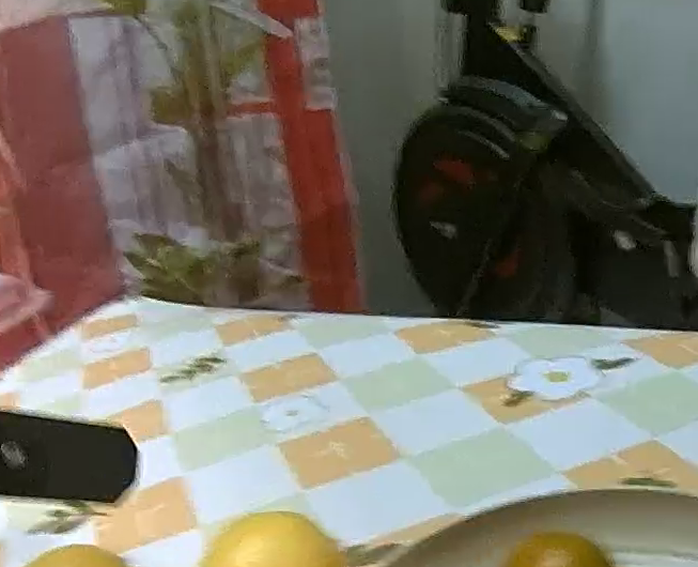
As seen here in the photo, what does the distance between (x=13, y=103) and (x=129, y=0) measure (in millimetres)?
204

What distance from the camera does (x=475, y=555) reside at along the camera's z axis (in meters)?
0.286

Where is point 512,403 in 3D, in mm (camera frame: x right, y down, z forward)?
(89, 65, 424)

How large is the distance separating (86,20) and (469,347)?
767 millimetres

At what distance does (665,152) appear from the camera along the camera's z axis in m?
1.373

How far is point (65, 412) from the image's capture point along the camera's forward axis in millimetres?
541

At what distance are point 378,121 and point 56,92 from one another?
809 millimetres

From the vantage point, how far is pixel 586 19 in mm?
1424

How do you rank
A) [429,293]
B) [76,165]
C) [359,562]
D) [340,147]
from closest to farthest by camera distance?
[359,562] < [76,165] < [340,147] < [429,293]

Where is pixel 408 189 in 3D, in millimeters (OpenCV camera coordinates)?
(111, -181, 1539)

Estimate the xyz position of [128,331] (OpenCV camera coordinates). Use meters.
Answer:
(-0.186, 0.034, 0.657)

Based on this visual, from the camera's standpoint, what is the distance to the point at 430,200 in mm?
1481

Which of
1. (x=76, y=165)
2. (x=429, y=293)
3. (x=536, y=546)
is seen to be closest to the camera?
(x=536, y=546)

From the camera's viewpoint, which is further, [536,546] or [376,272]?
[376,272]

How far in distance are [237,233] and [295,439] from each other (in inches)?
30.65

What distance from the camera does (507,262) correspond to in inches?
53.95

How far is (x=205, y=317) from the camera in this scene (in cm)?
66.0

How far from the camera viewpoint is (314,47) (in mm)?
1189

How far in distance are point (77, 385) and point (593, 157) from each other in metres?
0.865

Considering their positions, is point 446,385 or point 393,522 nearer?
point 393,522

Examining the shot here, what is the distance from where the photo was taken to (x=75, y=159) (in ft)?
3.364

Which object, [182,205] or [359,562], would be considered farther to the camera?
[182,205]

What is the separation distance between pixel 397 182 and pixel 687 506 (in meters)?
1.328
